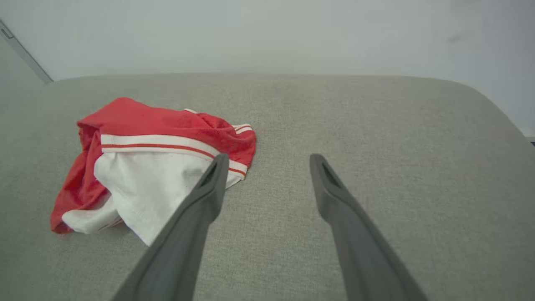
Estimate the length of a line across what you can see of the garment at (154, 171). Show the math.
Real size ≈ 14.1 cm
Opposite edges: (142, 239), (166, 109)
Size in the image = sqrt((166 - 142)^2 + (239 - 109)^2) = 132 px
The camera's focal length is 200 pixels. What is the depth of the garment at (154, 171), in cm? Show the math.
Distance from the camera = focal length * real size / size in the image = 200 * 14.1 / 132 = 21.4 cm
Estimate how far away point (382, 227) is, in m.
0.204
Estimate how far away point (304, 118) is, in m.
0.316
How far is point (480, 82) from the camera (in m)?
0.537
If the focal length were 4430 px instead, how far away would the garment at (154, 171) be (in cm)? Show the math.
Distance from the camera = focal length * real size / size in the image = 4430 * 14.1 / 132 = 473.2 cm
